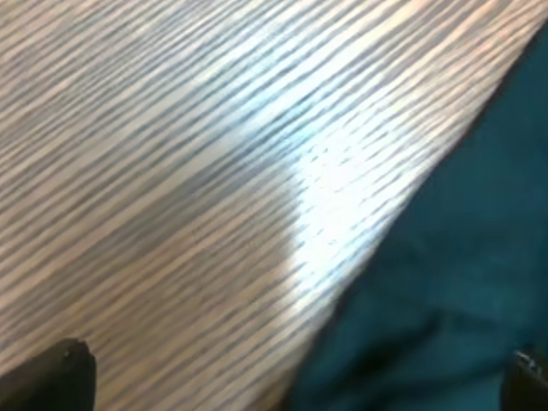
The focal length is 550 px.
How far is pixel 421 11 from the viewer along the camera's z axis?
0.177 meters

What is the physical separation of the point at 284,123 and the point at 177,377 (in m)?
0.086

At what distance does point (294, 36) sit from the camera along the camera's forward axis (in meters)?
0.175

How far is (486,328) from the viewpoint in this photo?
0.179m

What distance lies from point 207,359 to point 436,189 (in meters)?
0.091

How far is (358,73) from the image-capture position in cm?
17.6

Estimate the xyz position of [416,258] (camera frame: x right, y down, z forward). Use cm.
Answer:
(4.6, 1.7, 17.8)

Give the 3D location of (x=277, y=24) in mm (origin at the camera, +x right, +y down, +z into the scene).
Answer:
(1, -58, 175)

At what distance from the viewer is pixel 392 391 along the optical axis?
6.97 inches

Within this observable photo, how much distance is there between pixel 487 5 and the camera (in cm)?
17.8

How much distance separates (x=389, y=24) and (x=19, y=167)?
4.93 inches

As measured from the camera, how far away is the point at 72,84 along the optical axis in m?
0.172

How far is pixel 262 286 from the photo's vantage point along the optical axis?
0.176 m

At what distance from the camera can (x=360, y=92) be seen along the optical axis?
0.176 m

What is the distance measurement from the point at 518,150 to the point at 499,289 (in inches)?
1.83

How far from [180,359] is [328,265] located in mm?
54

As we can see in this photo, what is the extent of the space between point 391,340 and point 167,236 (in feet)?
0.257

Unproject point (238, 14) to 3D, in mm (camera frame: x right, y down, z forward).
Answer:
(-11, -61, 174)
